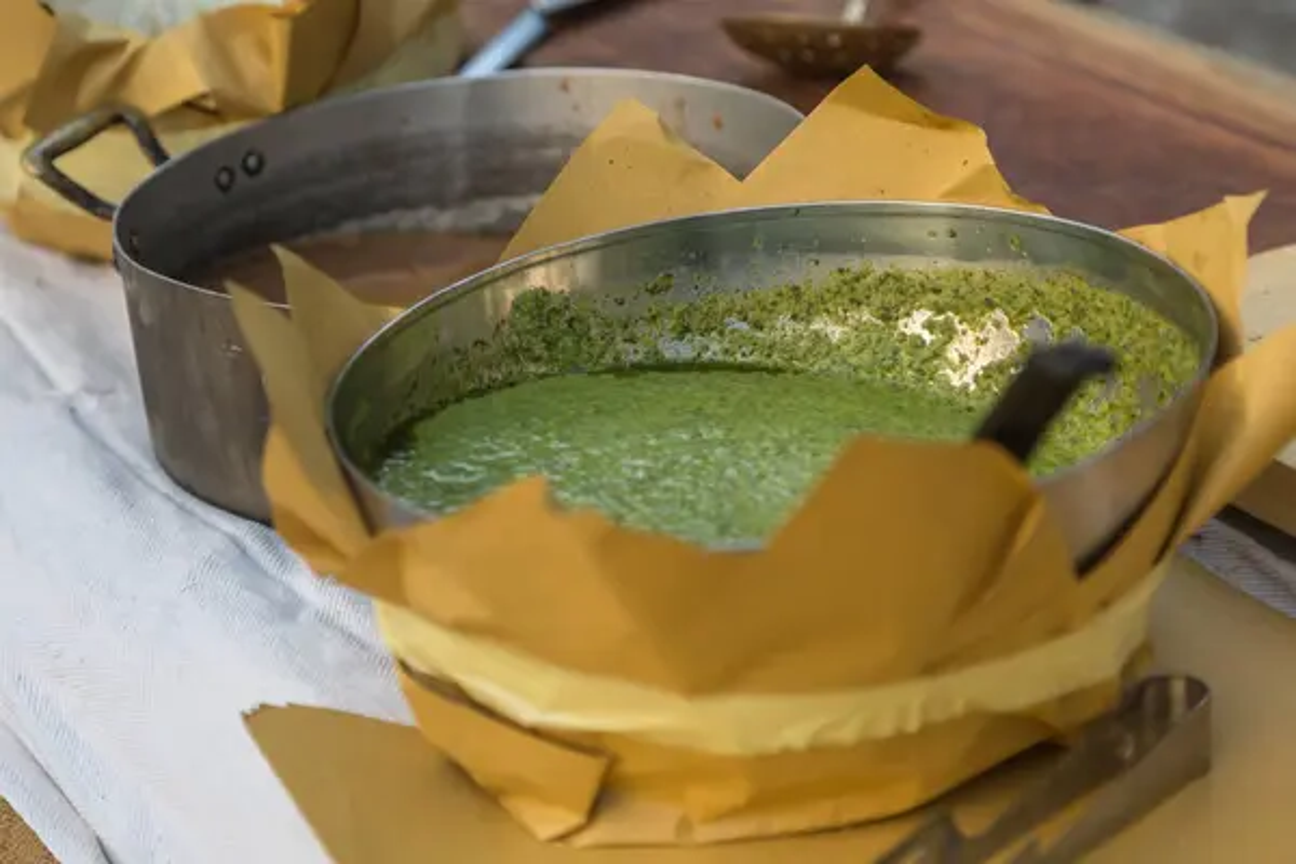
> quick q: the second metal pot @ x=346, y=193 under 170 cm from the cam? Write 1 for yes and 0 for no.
1
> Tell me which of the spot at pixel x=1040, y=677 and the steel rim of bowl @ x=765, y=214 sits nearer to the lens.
The spot at pixel x=1040, y=677.
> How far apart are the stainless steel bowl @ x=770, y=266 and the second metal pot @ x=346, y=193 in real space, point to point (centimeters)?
32.6 cm.
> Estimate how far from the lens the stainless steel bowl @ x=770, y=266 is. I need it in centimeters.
84.6 cm.
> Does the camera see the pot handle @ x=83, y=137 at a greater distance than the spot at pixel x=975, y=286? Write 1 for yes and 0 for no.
1
